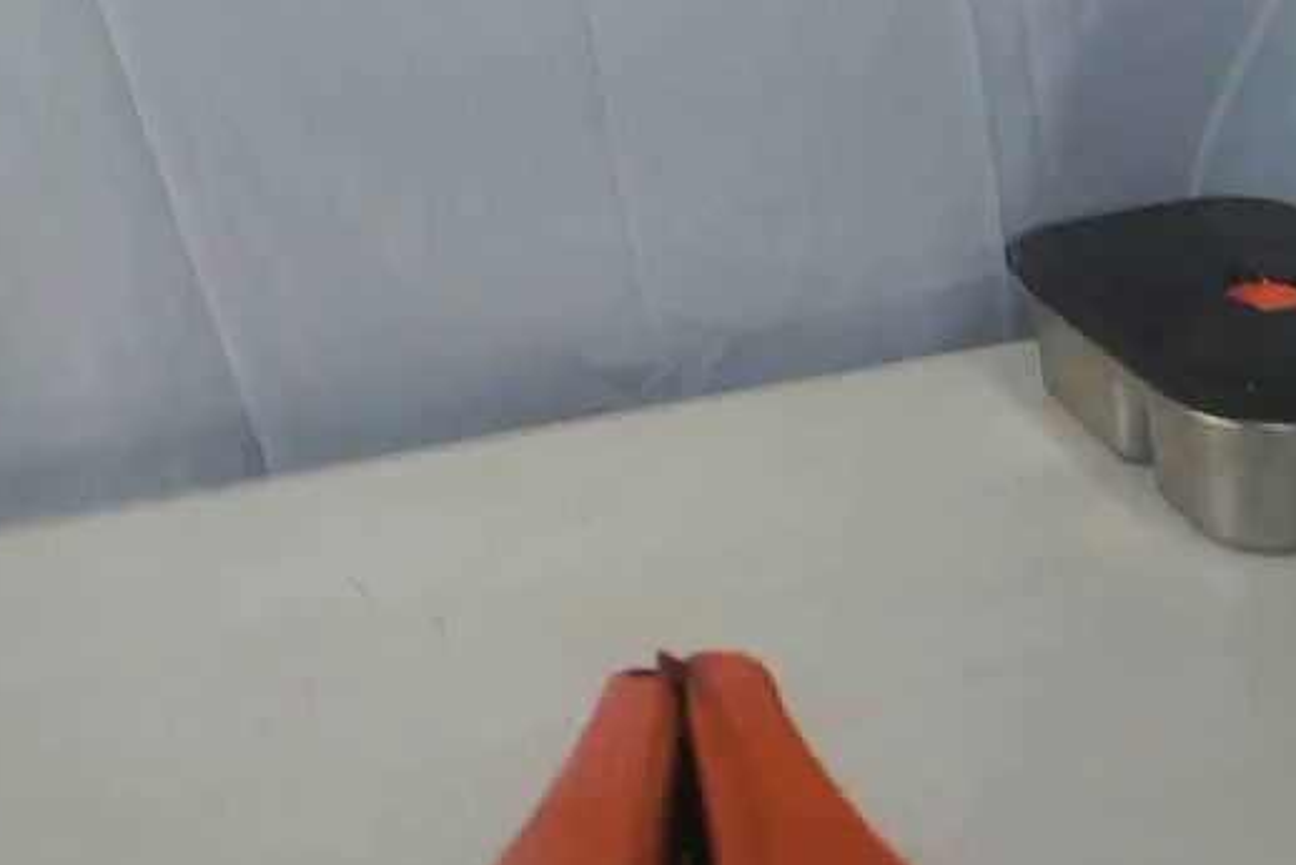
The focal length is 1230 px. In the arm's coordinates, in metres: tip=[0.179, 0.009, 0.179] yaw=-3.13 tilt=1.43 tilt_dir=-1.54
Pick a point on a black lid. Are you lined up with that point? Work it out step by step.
Black lid: pixel (1259, 364)
Where the gripper would land if lowered straight down: below the image
Error right in the image ≈ 0.216 m
Error up in the image ≈ 0.355 m
Image right, in the arm's axes = (cos(yaw), sin(yaw)) = (cos(-3.13), sin(-3.13)) = (-1.000, -0.012)
Image up, in the arm's axes = (-sin(yaw), cos(yaw)) = (0.012, -1.000)
Move = error right · image right + error up · image up = 0.216 · (-1.000, -0.012) + 0.355 · (0.012, -1.000) = (-0.212, -0.358) m
Goal = tip + move = (0.179, 0.009) + (-0.212, -0.358) = (-0.033, -0.349) m
Distance to move = √((-0.212)² + (-0.358)²) = 0.416 m
Lined up (within 0.02 m)? 0.416 ≥ 0.02, so no
